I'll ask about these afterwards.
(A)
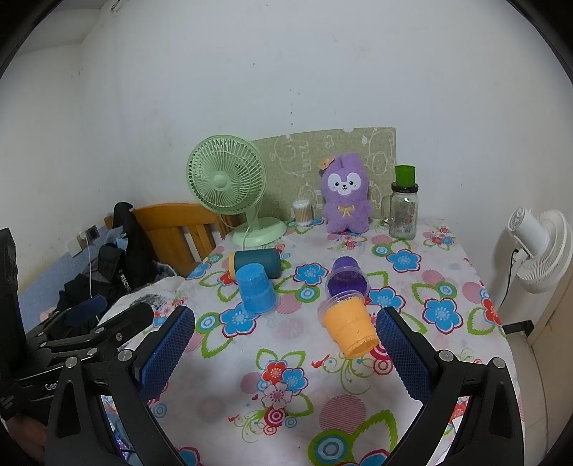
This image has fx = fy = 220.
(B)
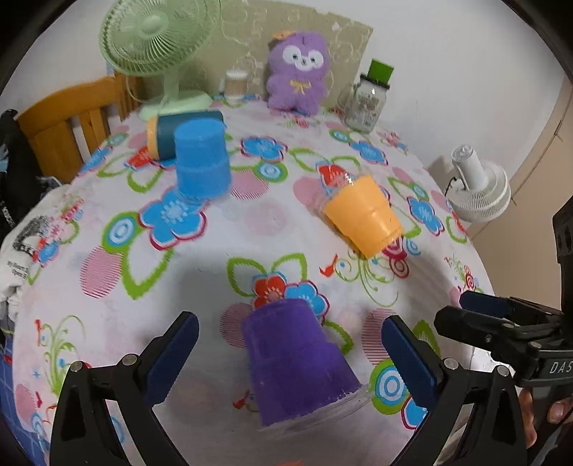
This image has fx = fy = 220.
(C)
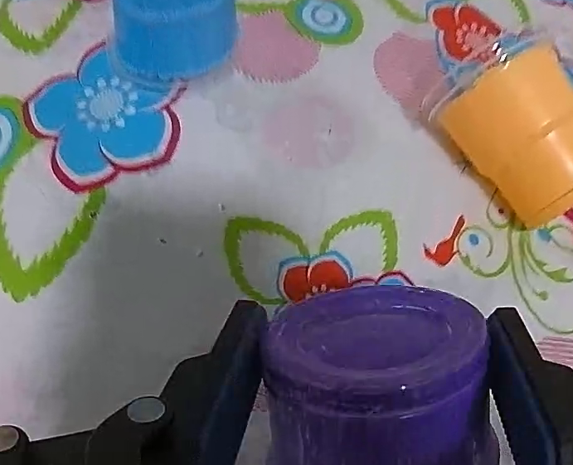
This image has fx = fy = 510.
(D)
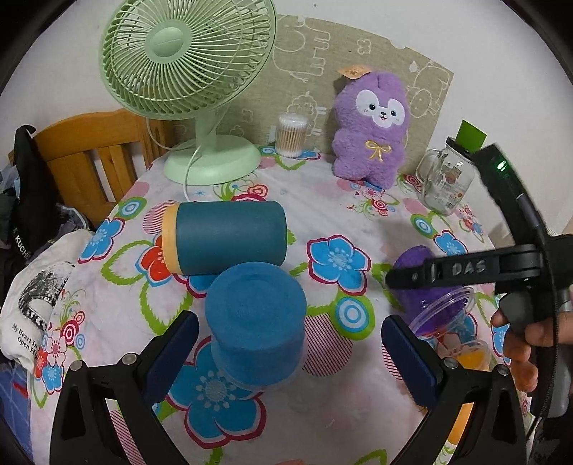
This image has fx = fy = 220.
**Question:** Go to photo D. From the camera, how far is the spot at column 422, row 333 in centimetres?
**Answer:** 18.4 cm

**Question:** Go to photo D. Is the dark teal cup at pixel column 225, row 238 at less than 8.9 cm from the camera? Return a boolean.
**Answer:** false

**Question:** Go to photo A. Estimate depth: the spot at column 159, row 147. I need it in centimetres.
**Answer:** 74.7 cm

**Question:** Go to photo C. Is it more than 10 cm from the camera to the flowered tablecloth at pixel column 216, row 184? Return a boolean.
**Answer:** true

